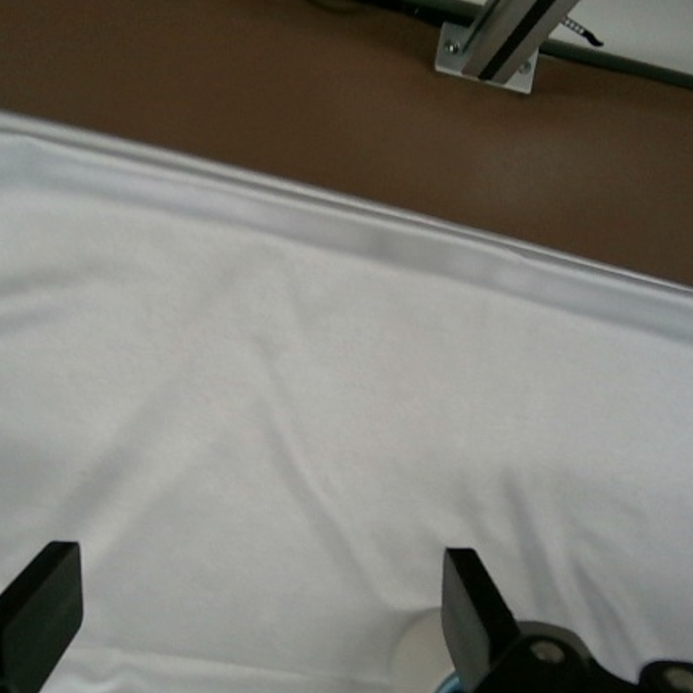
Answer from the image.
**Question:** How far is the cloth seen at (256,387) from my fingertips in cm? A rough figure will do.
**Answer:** About 29 cm

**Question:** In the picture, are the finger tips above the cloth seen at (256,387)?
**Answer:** No

